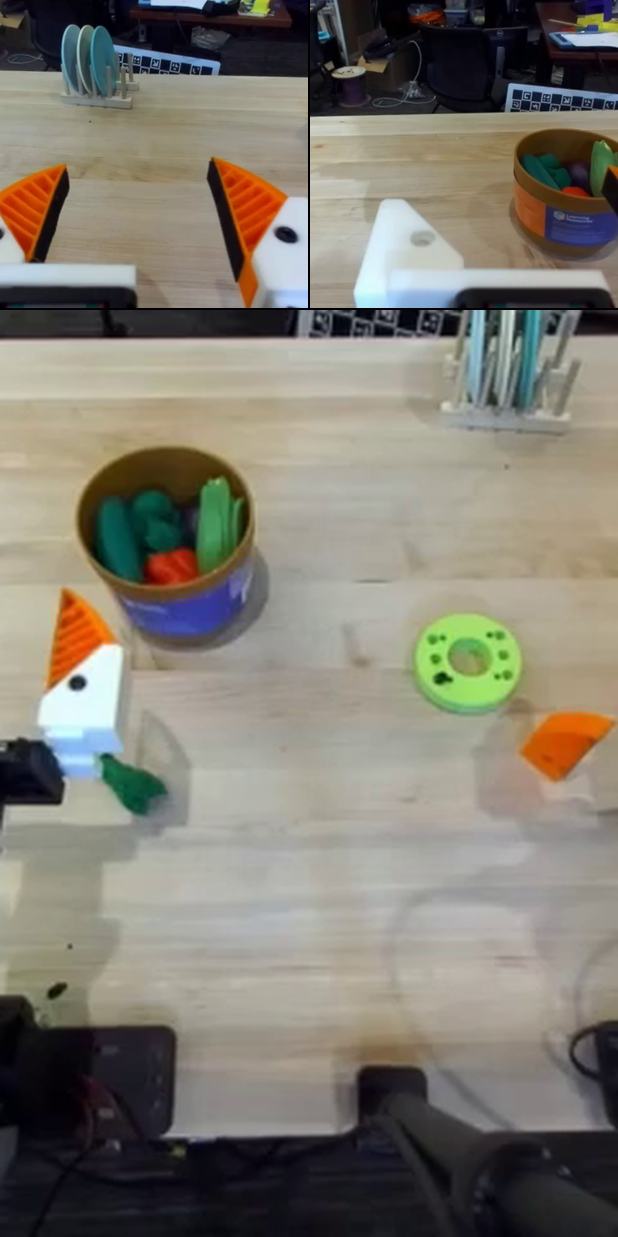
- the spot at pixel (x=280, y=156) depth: 18 inches
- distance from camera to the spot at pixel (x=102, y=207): 14 inches
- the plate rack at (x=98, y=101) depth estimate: 21 inches
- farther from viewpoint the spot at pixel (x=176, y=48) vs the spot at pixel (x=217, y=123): the spot at pixel (x=176, y=48)
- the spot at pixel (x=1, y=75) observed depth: 24 inches
